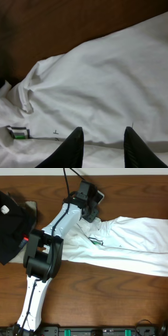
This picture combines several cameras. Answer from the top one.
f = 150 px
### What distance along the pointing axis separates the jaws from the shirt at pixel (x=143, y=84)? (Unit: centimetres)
Around 12.8 centimetres to go.

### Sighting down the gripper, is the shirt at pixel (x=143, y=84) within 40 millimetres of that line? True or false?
false

